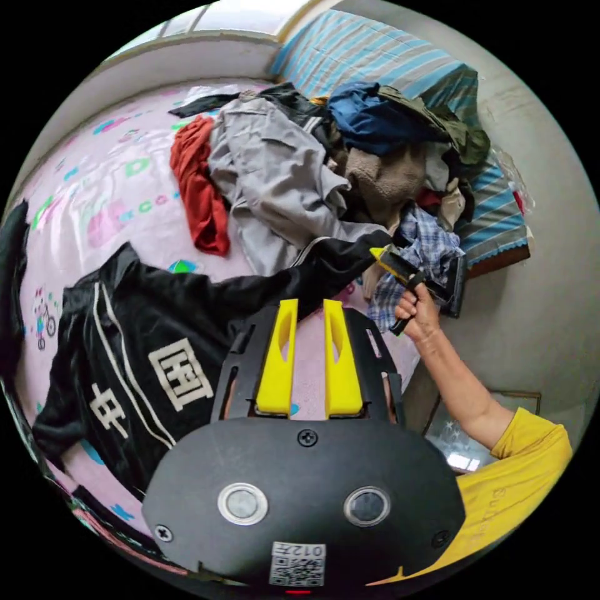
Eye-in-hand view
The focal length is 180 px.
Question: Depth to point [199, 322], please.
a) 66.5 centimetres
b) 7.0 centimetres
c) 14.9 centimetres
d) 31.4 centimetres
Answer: d

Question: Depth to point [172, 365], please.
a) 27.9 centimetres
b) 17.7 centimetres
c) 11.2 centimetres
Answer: a

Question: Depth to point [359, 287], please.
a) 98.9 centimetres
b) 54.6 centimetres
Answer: b

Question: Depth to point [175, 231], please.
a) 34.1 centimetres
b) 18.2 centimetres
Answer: a

